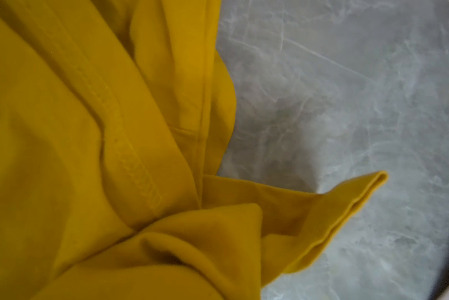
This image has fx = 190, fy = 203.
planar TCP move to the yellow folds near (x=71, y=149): left 6.3 cm / up 5.9 cm
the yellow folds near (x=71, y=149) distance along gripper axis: 1.5 cm
